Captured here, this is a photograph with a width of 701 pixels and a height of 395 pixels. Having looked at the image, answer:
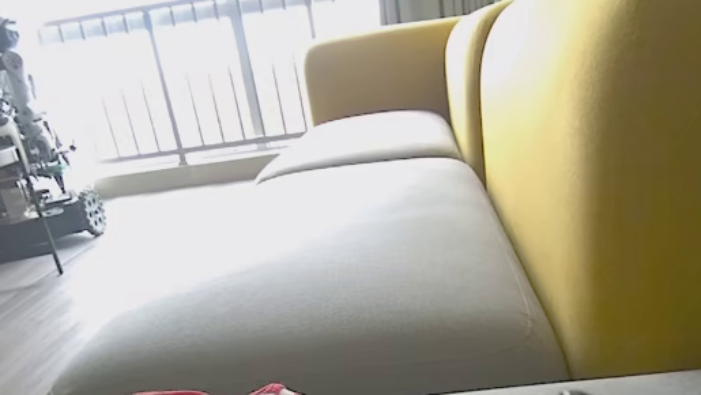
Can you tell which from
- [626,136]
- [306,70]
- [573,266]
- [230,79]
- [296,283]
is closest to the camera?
[626,136]

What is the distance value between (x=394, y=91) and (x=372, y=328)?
213.1 cm

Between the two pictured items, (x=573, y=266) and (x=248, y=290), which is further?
(x=248, y=290)

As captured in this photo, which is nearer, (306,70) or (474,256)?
(474,256)

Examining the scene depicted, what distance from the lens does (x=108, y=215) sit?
339.3 centimetres

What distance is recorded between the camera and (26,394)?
155.0cm

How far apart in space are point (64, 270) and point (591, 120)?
2351mm

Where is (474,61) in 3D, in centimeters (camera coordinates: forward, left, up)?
(170.5, -30.7, 32.6)

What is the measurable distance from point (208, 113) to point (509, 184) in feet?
9.970

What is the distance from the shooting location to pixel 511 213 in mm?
1035

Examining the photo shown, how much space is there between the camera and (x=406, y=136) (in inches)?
76.20

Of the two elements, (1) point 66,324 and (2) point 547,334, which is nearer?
(2) point 547,334

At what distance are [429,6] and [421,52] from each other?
2.963ft

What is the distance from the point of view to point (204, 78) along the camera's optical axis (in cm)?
384.7

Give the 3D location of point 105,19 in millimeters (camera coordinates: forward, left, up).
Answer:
(3791, 1261, 905)

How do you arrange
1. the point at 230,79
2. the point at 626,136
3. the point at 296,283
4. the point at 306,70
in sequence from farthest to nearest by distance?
the point at 230,79 > the point at 306,70 > the point at 296,283 > the point at 626,136

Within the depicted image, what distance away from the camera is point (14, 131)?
2810 millimetres

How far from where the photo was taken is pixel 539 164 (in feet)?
2.540

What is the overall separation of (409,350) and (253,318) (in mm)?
186

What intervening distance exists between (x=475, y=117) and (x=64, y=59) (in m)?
2.893

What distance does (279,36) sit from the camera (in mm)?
3749

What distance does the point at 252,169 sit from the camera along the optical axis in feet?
12.499

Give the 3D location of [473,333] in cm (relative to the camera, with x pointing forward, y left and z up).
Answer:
(67.4, -12.6, -13.8)
